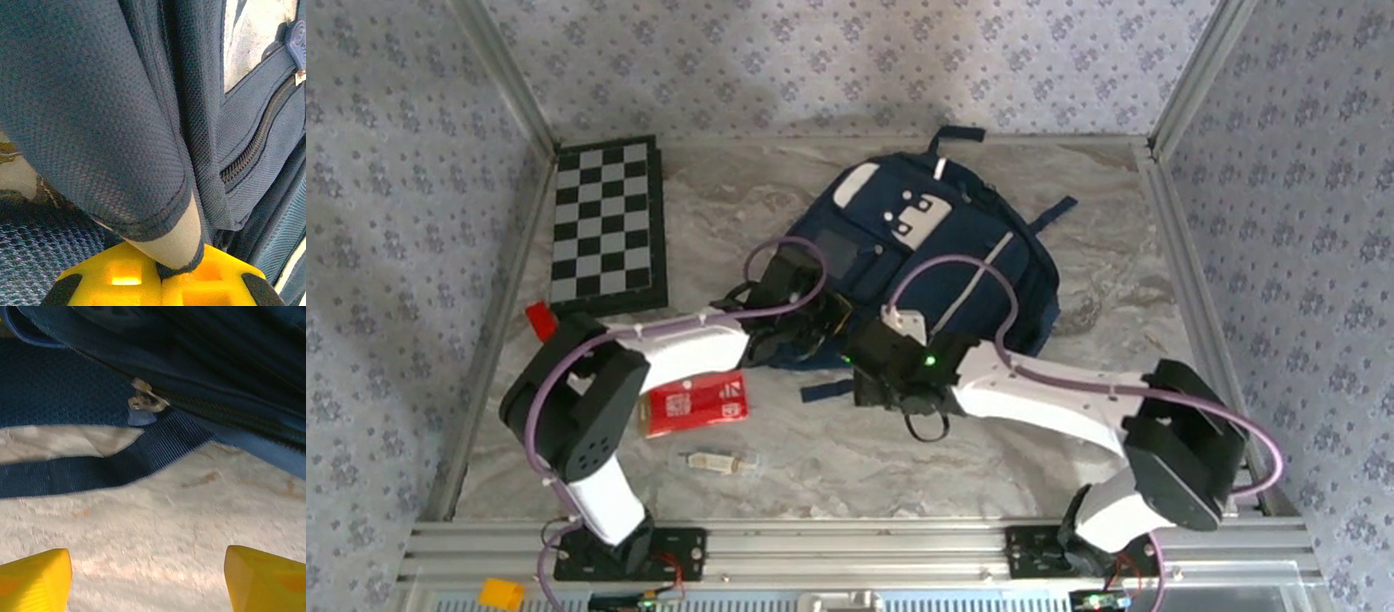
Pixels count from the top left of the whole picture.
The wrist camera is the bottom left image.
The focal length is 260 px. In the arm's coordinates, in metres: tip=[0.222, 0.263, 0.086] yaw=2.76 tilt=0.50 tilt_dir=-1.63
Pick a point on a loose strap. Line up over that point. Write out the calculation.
Loose strap: pixel (53, 477)
Going straight down, the gripper lands at: (166, 521)
Gap right in the picture ≈ -0.076 m
Gap up in the picture ≈ 0.028 m
Picture right, in the arm's axes = (cos(yaw), sin(yaw)) = (cos(2.76), sin(2.76)) = (-0.928, 0.372)
Picture up, in the arm's axes = (-sin(yaw), cos(yaw)) = (-0.372, -0.928)
Move = gap right * picture right + gap up * picture up = -0.076 * (-0.928, 0.372) + 0.028 * (-0.372, -0.928) = (0.060, -0.054) m
Target = tip + move = (0.222, 0.263) + (0.060, -0.054) = (0.282, 0.209) m
Length of the move = sqrt(0.060^2 + (-0.054)^2) = 0.081 m
Lined up to begin with (within 0.02 m)? 0.081 >= 0.02, so no
